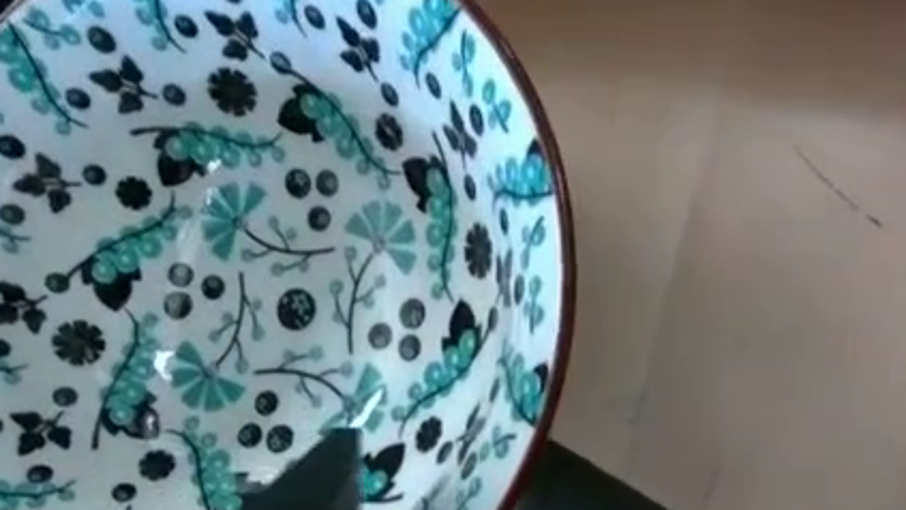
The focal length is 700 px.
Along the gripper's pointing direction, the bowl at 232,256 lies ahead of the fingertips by 4.4cm.
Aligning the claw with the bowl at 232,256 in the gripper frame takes 4.2cm left and 2.4cm up.
